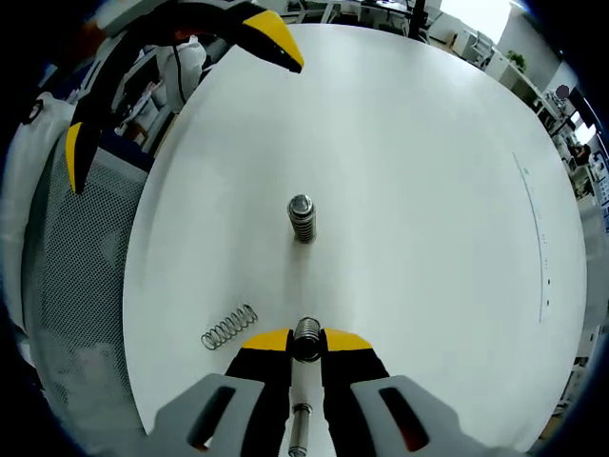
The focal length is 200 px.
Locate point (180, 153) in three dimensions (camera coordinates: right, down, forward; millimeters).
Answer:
(-155, -100, 194)

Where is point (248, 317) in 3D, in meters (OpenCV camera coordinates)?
(-0.047, 0.064, 0.145)

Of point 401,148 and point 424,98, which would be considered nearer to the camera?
point 401,148

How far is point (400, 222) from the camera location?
162 mm

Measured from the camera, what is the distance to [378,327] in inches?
5.54

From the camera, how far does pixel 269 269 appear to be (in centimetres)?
15.6

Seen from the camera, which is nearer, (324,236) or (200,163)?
(324,236)

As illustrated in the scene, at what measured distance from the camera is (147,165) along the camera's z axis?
274 millimetres

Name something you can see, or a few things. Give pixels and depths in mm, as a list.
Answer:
- sprung pin [304,331]: 102 mm

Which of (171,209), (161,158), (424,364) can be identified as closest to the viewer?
(424,364)

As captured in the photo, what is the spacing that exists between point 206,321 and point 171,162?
186 millimetres

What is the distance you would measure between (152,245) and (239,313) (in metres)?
0.121

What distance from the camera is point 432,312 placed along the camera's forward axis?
14.0 centimetres

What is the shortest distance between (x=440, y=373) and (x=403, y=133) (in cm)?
25.5

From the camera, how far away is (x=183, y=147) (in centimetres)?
19.7

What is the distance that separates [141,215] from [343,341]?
0.792 ft

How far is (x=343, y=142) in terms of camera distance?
0.186m

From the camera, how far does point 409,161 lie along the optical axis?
0.587 feet
